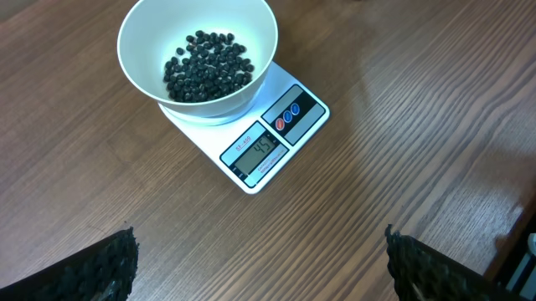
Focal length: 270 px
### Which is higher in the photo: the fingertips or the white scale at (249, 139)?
The white scale at (249, 139).

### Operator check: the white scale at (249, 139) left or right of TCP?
Left.

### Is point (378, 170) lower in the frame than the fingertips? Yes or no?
No.

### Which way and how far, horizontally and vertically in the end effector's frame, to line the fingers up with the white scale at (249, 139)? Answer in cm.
Left by 2.3 centimeters, down by 6.1 centimeters.

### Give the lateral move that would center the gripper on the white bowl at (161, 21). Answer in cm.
Left by 13.0 centimeters.

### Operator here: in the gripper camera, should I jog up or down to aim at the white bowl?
Up.

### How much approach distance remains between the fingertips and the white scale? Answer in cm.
23.5 centimeters.

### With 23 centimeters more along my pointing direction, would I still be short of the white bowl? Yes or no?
Yes.

